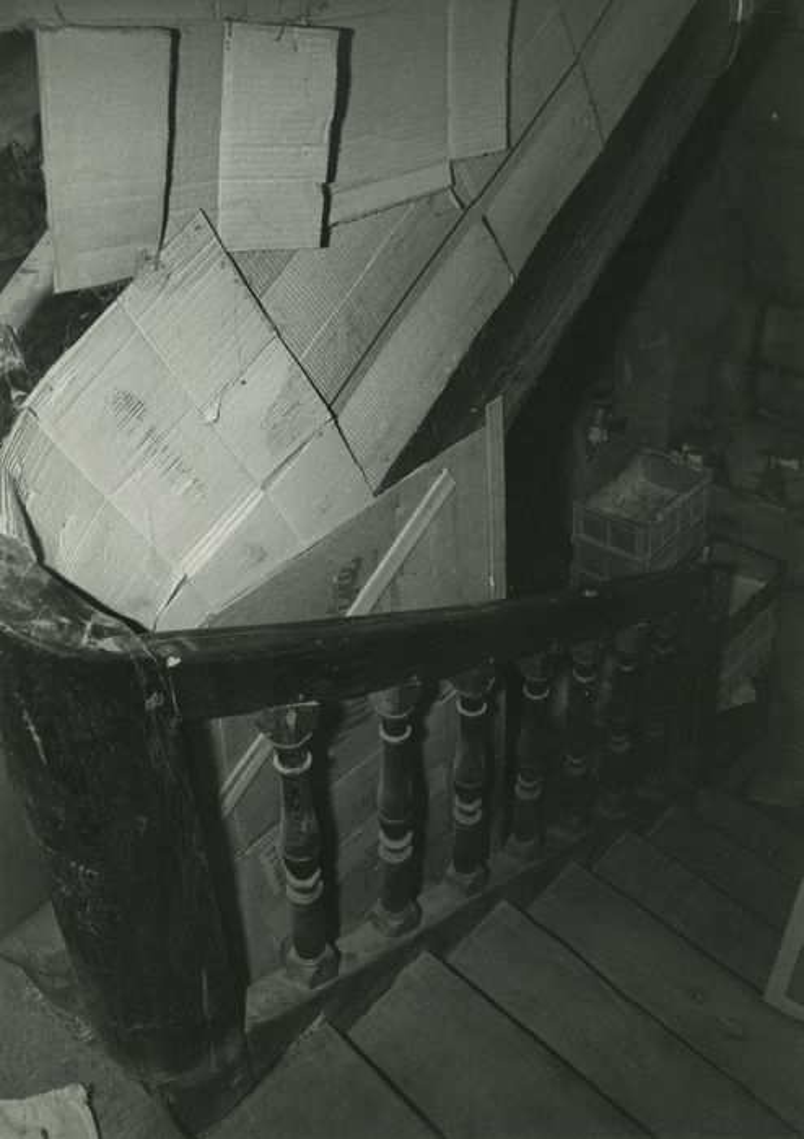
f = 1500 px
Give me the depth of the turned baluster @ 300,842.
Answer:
3.22 metres
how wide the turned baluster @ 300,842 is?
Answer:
0.08 metres
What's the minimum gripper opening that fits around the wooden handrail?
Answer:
0.14 metres
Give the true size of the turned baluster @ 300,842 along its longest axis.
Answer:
0.61 metres
